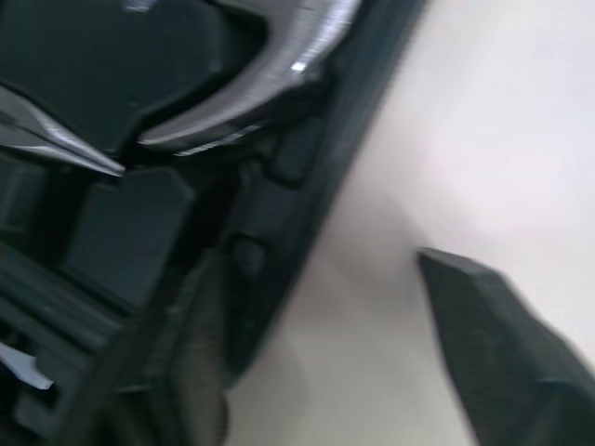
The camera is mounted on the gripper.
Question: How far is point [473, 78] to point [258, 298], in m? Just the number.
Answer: 0.078

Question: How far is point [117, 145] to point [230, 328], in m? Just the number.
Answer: 0.051

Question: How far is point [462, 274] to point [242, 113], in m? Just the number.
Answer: 0.061

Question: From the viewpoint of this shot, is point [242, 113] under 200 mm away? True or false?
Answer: True

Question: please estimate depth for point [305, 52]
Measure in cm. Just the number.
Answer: 8.0

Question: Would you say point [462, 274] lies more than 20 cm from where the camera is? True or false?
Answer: False

